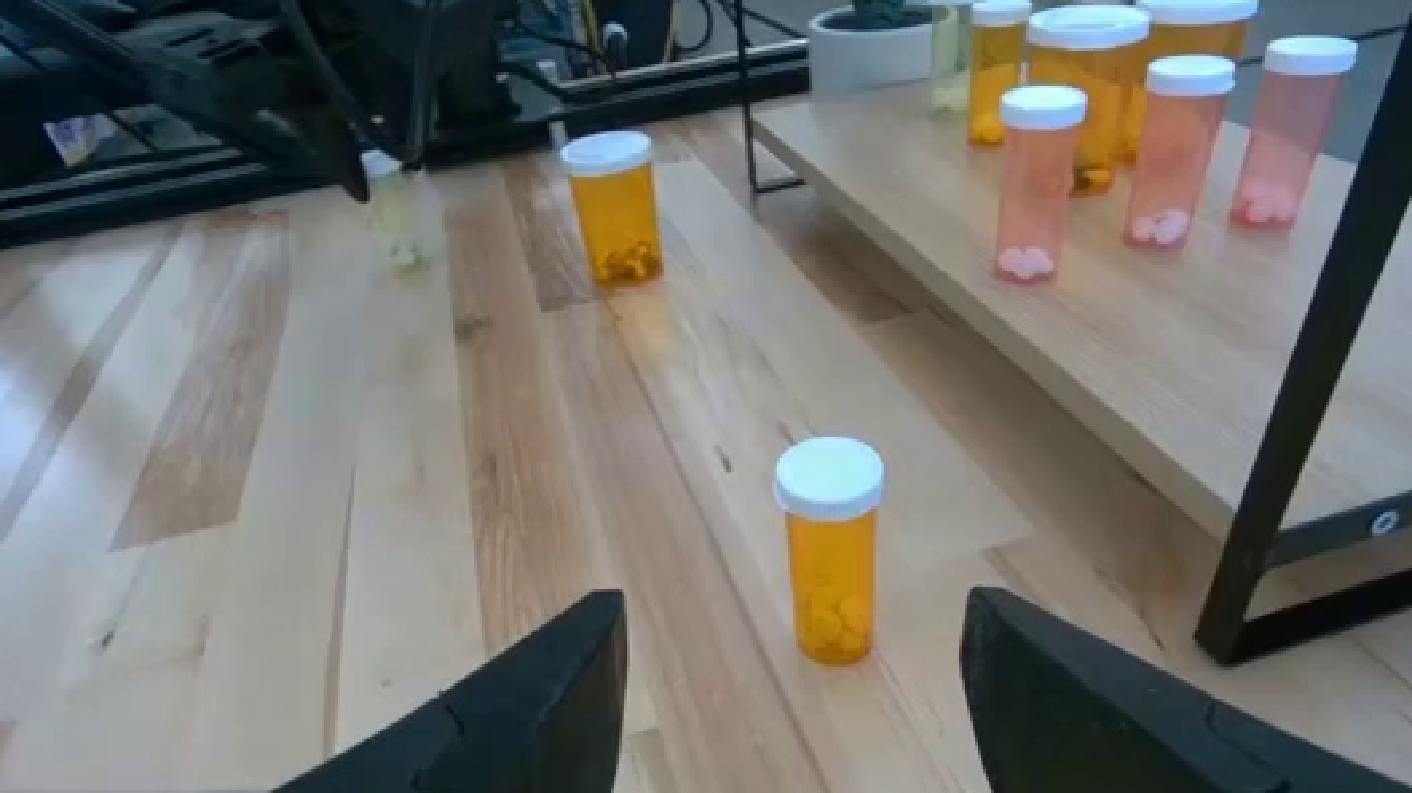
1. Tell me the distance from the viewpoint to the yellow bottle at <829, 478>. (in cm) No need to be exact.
21
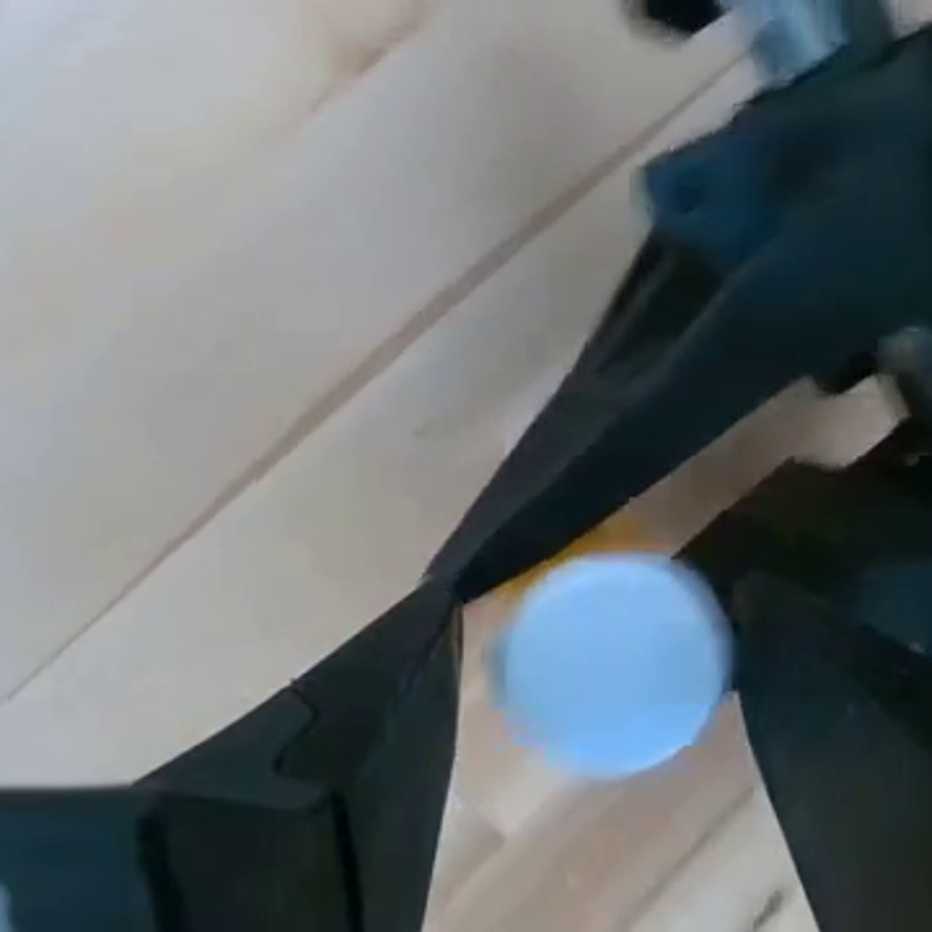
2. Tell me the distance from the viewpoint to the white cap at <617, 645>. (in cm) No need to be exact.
9
